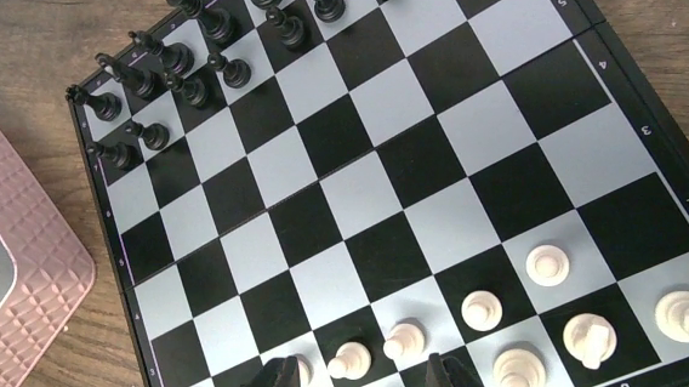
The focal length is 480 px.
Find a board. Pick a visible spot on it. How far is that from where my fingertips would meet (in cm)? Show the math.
Where the fingertips would meet: at (362, 385), depth ≈ 9.5 cm
Board: at (457, 126), depth ≈ 20.8 cm
Forward = object depth − fingertip depth = 20.8 − 9.5 = 11.3 cm
Right of the fingertips ≈ 4.4 cm
Down from the fingertips ≈ -7.3 cm
Total distance = √(forward² + right² + down²) = √(11.3² + 4.4² + (-7.3)²) = 14.2 cm
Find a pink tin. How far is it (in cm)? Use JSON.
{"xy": [32, 272], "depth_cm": 26.4}
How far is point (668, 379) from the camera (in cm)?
16.9
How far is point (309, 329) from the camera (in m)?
0.222
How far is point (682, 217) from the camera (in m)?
0.173
